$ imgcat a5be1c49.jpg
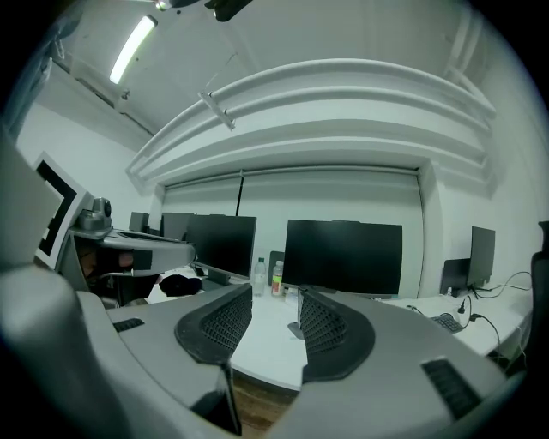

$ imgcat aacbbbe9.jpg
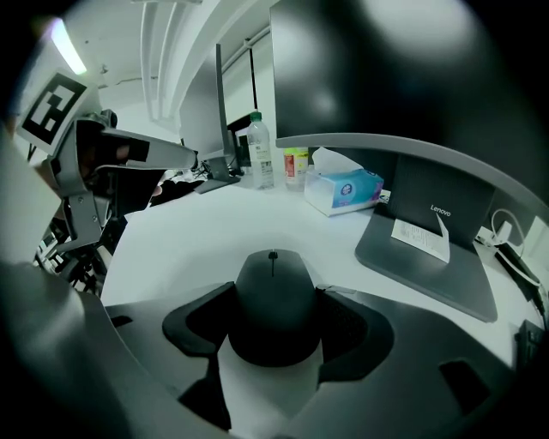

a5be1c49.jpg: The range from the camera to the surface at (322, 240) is 546 mm.
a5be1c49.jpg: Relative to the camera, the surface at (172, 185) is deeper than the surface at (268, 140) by 675 mm.
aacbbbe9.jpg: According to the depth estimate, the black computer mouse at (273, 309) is 78 mm from the camera.
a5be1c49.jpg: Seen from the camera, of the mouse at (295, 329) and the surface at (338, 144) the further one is the surface at (338, 144).
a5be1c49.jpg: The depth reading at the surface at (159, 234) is 1076 mm.
